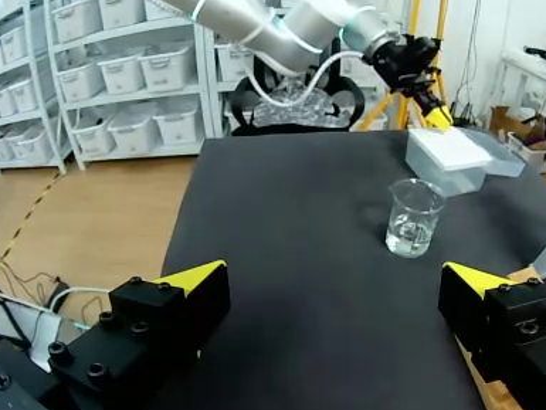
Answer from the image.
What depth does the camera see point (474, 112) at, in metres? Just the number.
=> 2.204
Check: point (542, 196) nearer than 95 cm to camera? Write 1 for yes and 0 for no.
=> 1
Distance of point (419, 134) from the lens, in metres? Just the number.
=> 0.456
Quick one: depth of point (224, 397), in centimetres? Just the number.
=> 23.8
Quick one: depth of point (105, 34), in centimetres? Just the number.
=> 140.6
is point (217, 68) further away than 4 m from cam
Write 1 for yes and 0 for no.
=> 0
